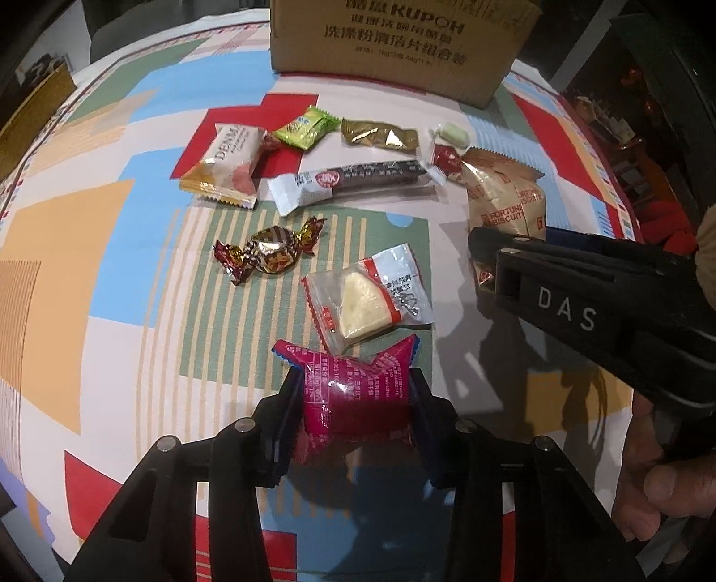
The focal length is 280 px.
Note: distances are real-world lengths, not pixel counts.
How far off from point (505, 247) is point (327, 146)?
0.455ft

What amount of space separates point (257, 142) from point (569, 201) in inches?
11.34

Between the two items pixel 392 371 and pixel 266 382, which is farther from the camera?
pixel 266 382

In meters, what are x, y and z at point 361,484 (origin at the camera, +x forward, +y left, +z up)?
(0.117, -0.004, -0.090)

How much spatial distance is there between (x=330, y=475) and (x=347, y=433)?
4.3 centimetres

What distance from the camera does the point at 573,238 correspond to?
114mm

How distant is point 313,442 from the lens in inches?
3.76

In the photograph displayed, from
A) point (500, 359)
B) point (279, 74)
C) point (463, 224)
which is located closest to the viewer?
point (500, 359)

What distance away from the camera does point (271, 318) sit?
135 mm

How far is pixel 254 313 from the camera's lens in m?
0.134

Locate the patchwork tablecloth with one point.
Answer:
(112, 278)

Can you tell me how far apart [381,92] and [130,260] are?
0.252 metres

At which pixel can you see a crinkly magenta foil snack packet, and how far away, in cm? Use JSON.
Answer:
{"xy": [355, 395], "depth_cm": 9.7}

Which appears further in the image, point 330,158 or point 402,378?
point 330,158

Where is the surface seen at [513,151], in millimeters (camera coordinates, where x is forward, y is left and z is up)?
(208, -157, 151)

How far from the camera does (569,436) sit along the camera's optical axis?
0.138m

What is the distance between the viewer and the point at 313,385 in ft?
0.321

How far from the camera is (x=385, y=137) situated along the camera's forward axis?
174mm

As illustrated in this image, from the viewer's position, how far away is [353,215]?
15.8cm
